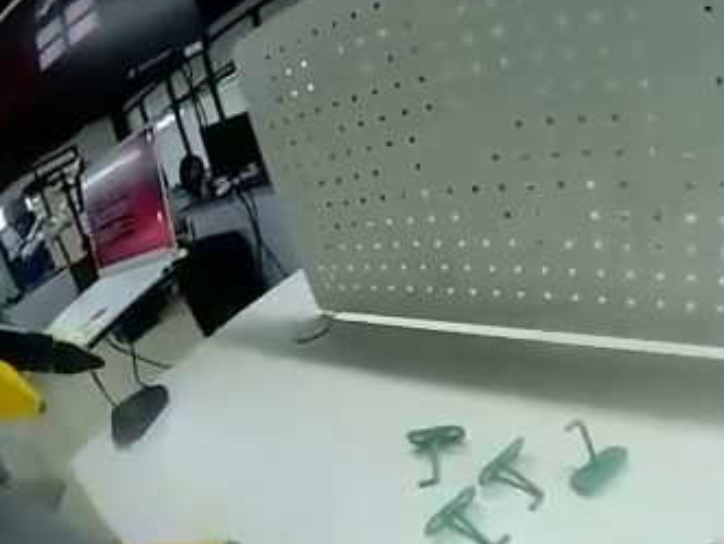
Looking through the camera, the plate at pixel (657, 103) is about 25.6 cm away.
From the viewpoint of this photo, the spot at (401, 221) is 45.6 cm away.
The range from the camera to the spot at (147, 101) is 563.9 cm.
